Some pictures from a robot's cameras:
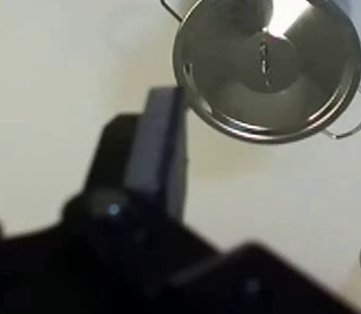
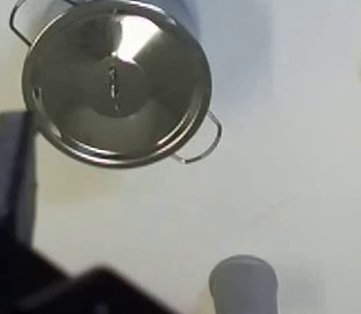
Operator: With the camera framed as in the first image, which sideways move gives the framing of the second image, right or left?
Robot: Right.
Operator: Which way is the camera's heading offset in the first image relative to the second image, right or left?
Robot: Left.
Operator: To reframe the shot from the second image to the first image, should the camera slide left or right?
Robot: Left.
